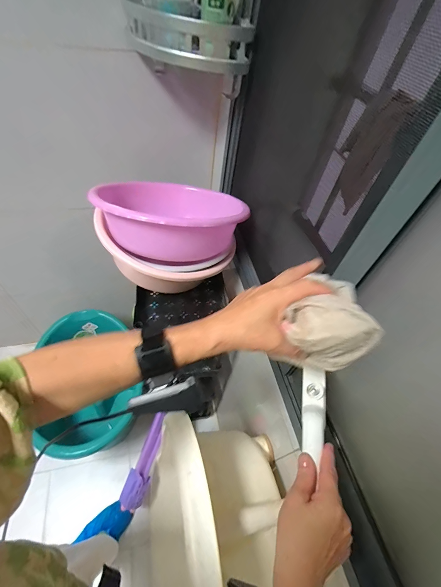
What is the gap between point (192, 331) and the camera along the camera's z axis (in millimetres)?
285

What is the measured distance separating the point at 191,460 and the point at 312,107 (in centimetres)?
79.3

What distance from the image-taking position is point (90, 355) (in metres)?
0.26

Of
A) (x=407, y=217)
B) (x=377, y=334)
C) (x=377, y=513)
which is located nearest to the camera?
(x=407, y=217)

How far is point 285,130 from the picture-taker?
0.67 meters

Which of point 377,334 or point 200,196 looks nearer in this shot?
point 377,334

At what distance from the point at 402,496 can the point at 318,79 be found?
2.933ft

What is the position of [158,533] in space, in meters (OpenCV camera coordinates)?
(-0.208, 0.811, 0.905)

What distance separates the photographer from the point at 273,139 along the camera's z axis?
2.208 feet

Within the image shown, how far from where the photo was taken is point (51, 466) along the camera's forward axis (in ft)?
3.42

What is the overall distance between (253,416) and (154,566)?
610 mm

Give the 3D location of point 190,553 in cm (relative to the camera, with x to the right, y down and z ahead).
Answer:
(-3.9, 33.4, 34.4)

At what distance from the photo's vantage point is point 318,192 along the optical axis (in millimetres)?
846

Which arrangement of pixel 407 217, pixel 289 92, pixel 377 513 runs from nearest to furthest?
pixel 407 217
pixel 377 513
pixel 289 92

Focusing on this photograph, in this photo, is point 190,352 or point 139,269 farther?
point 139,269

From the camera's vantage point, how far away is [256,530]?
0.43 meters

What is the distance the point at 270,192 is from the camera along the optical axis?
30.68 inches

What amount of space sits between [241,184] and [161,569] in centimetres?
119.5

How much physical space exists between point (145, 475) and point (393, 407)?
31.30 inches

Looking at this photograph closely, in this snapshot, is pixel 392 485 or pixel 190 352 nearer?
pixel 190 352

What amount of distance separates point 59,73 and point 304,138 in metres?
0.57

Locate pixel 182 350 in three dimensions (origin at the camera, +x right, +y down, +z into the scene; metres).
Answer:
(-0.039, 0.059, 0.275)

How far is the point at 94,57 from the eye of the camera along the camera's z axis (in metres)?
0.56
